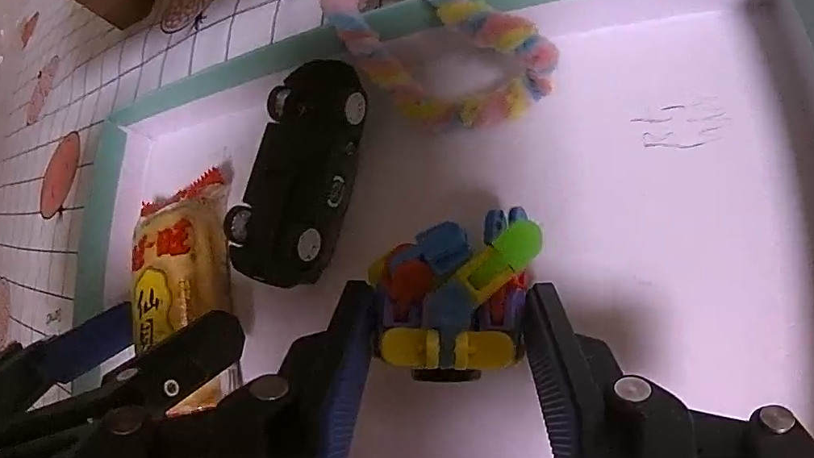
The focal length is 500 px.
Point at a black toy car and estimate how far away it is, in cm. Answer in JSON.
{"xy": [285, 231], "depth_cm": 13.7}
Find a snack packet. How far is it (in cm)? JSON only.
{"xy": [177, 249], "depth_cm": 15.9}
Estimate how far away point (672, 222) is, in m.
0.122
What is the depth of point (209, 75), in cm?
18.3
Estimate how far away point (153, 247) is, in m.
0.160
